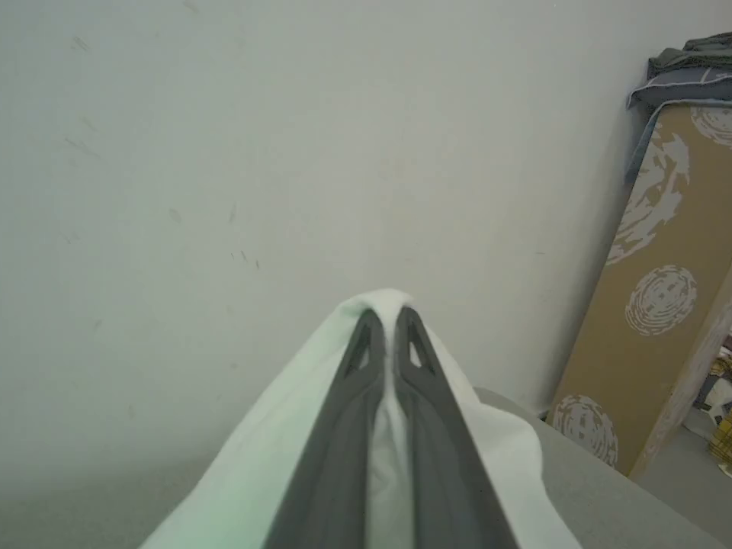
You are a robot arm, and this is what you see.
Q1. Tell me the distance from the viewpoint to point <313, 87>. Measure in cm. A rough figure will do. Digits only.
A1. 48

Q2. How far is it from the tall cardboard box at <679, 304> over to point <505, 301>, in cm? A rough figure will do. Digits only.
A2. 40

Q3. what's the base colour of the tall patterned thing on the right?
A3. It's brown, like plain cardboard.

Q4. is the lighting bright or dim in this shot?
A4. It's fairly dim and flat, with a slight greenish cast.

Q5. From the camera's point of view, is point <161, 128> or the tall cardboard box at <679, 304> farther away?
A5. tall cardboard box at <679, 304>

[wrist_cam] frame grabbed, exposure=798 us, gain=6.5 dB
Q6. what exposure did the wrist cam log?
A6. 798 us

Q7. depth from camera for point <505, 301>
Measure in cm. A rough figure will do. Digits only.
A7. 85

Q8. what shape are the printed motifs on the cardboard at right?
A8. They're roughly round, made of broken concentric rings.

